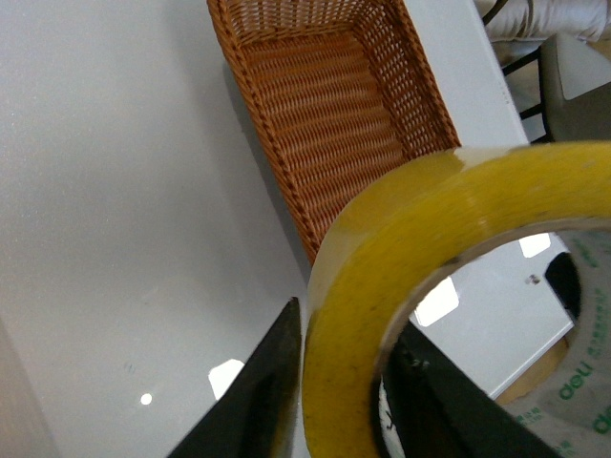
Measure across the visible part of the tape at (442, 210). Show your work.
True size ≈ 6.6 cm
Opposite edges: (302, 388), (554, 144)
Apparent size = √((554 − 302)² + (388 − 144)²) = 351 px
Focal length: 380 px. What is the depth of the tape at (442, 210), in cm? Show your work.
Depth = focal length × true size / apparent size = 380 × 6.6 / 351 = 7.1 cm
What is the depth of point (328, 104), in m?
0.41
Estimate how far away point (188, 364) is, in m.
0.32
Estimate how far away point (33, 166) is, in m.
0.30
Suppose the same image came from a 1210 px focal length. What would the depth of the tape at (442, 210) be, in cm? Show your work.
Depth = focal length × true size / apparent size = 1210 × 6.6 / 351 = 22.8 cm
